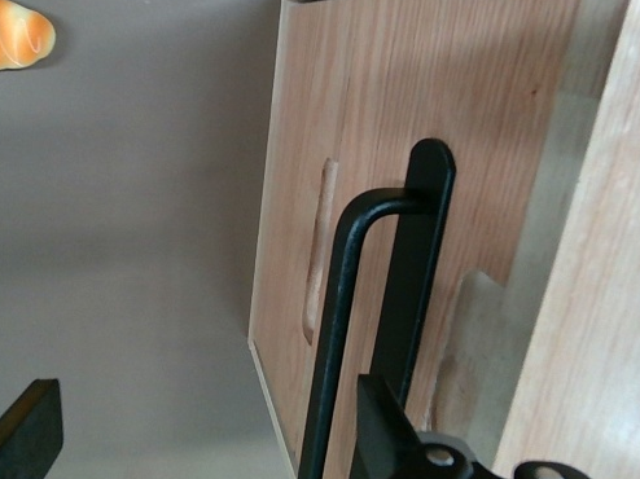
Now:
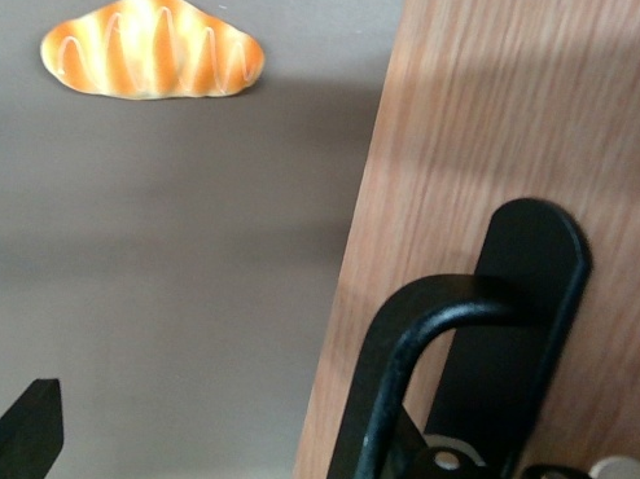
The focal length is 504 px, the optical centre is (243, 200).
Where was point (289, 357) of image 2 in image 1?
[137, 303]
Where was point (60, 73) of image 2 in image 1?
out of view
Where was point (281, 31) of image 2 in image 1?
[74, 7]
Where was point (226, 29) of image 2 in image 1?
[9, 8]
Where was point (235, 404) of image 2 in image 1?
[93, 347]
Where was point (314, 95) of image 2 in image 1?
[115, 62]
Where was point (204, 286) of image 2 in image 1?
[44, 240]
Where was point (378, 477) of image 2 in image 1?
on the gripper
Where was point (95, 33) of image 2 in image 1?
out of view
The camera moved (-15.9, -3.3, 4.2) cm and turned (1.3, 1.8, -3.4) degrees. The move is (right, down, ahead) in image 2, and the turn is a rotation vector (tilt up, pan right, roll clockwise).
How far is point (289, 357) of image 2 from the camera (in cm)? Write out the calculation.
Same point in image 1: (137, 303)
Lens distortion: small
Without the rotation = (137, 303) rotated by (-1.3, -1.8, 3.4) degrees = (113, 309)
Parallax in x = 113 - 289 = -176 px
Pixels from centre = 113 - 243 = -130 px
Depth = (focal length * move right - pixels from centre * move ahead) / parallax = (504 * (-15.9) - (-130) * 4.2) / (-176) = (-8013.6 - (-546)) / (-176) = -7467.6 / (-176) = 42.4 cm
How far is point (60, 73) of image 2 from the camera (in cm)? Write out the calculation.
Same point in image 1: out of view, so can't triangulate
Depth by eye: about 29.7 cm
